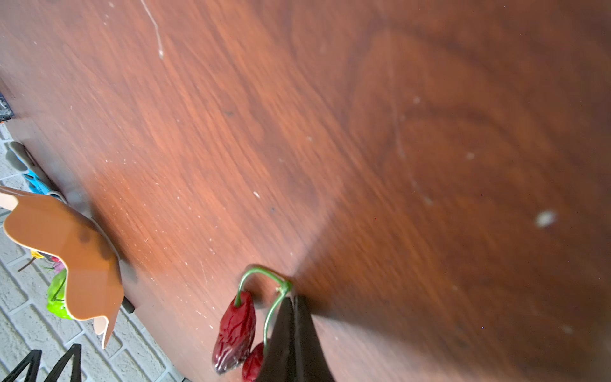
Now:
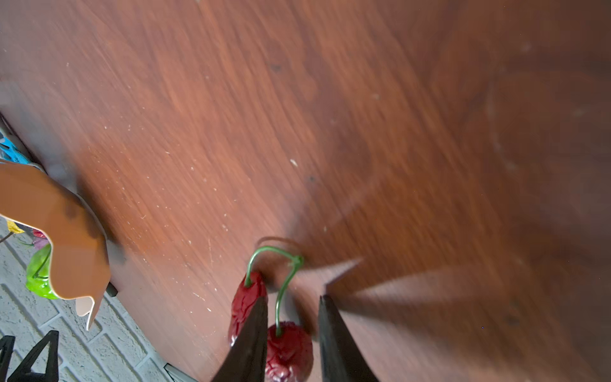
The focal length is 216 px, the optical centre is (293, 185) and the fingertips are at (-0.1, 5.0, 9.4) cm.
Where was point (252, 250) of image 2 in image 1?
[239, 272]
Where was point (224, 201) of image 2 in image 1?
[207, 227]
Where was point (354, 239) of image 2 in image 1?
[316, 264]
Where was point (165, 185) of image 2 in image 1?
[159, 212]
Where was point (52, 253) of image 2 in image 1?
[67, 277]
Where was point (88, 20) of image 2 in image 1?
[82, 71]
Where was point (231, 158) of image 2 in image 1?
[207, 190]
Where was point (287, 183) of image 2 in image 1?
[254, 212]
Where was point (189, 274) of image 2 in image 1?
[190, 293]
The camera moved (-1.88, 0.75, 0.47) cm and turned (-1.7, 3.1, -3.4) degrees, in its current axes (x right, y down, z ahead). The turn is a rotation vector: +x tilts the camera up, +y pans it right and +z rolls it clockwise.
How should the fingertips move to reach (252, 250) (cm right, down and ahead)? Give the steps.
In image 1: (239, 272)
Lens distortion: small
Corrected for the turn = (239, 272) rotated by (1.7, -3.1, 3.4) degrees = (222, 262)
Shift in x = 222 - 252 = -30 px
Pixels from centre = 222 - 293 = -71 px
Depth = (focal length * move right - pixels from centre * move ahead) / shift = (216 * (-1.88) - (-71) * 0.47) / (-30) = (-406.08 - (-33.37)) / (-30) = -372.71 / (-30) = 12.4 cm
Right of the camera ≈ -2.3 cm
Down from the camera ≈ 3.5 cm
From the fingertips = (right, down, depth) - fingertips = (-2.3, 3.5, 12.4) - (-0.1, 5.0, 9.4) = (-2.2, -1.5, 3.0) cm
Would closing now pinch that exact spot? no
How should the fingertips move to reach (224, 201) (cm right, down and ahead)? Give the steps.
In image 1: (207, 227)
Lens distortion: small
Corrected for the turn = (207, 227) rotated by (1.7, -3.1, 3.4) degrees = (191, 216)
Shift in x = 191 - 224 = -33 px
Pixels from centre = 191 - 293 = -102 px
Depth = (focal length * move right - pixels from centre * move ahead) / shift = (216 * (-1.88) - (-102) * 0.47) / (-33) = (-406.08 - (-47.94)) / (-33) = -358.14 / (-33) = 10.9 cm
Right of the camera = (x - centre x) * depth / focal length = (224 - 293) * 10.9 / 216 = -3.5 cm
Down from the camera = (y - centre y) * depth / focal length = (201 - 185) * 10.9 / 216 = 0.8 cm
From the fingertips = (right, down, depth) - fingertips = (-3.5, 0.8, 10.9) - (-0.1, 5.0, 9.4) = (-3.4, -4.2, 1.5) cm
Would closing now pinch that exact spot? no
